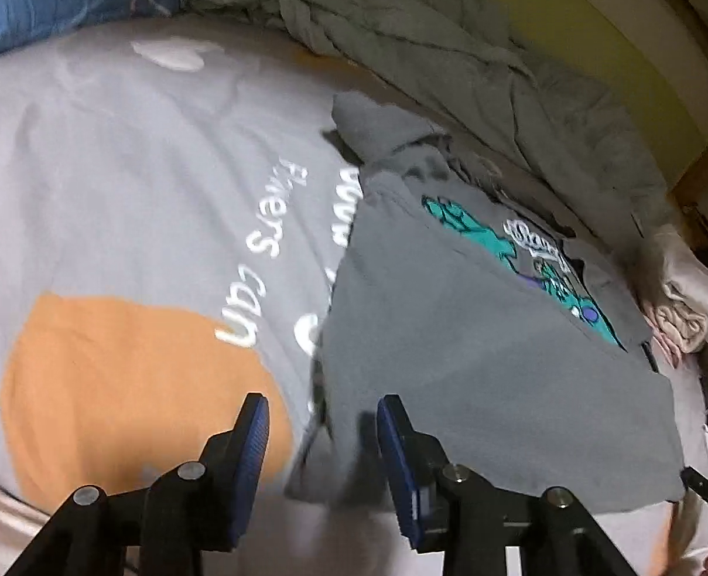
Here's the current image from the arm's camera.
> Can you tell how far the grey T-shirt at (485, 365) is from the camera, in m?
0.191 meters
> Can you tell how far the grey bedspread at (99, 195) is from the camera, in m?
0.151 meters
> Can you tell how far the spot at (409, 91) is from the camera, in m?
0.570 meters
